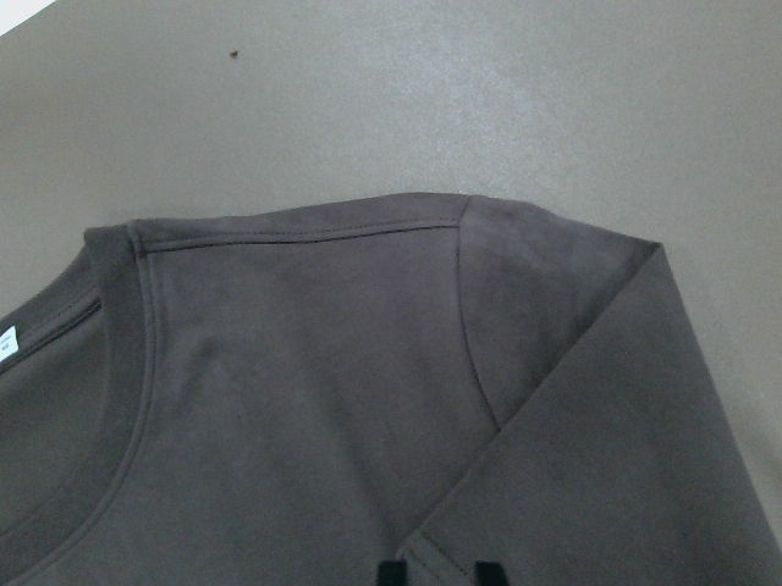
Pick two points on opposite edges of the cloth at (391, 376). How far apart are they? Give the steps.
Actual span ≈ 13.0 cm
Edge pixels: (391, 194), (391, 558)
Span in the image = 558 - 194 = 364 px
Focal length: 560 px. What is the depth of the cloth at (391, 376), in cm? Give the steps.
Distance from the camera = focal length × actual span / span in the image = 560 × 13.0 / 364 = 20.0 cm
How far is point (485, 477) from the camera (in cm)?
18.7
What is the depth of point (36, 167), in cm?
24.8
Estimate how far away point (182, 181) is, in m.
0.234
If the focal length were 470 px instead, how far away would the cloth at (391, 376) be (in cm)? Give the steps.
Distance from the camera = focal length × actual span / span in the image = 470 × 13.0 / 364 = 16.8 cm
